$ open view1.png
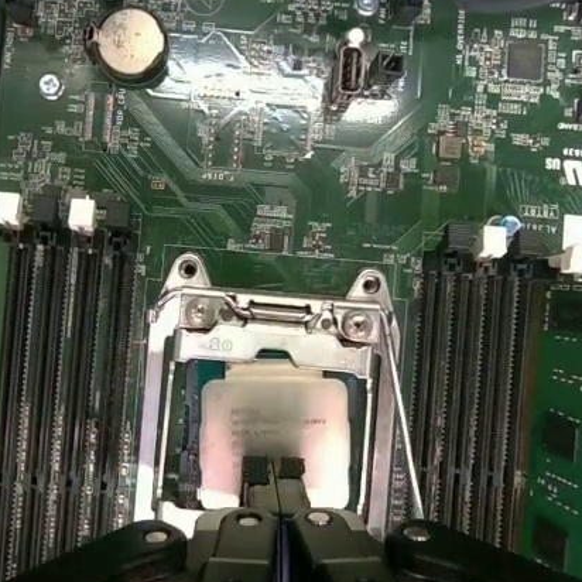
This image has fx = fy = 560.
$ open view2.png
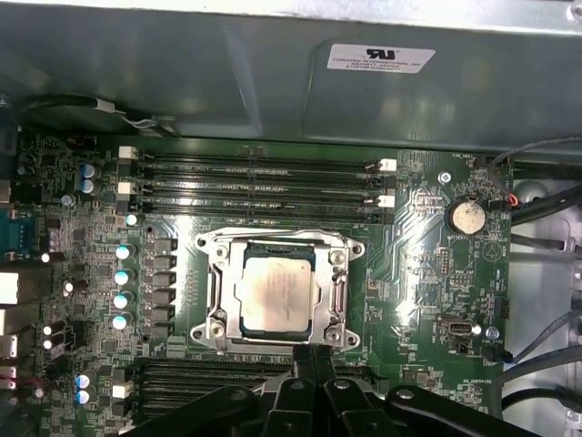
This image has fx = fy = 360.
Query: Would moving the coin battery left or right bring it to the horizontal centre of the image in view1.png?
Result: Right.
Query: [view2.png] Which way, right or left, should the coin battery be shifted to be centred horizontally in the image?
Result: Left.
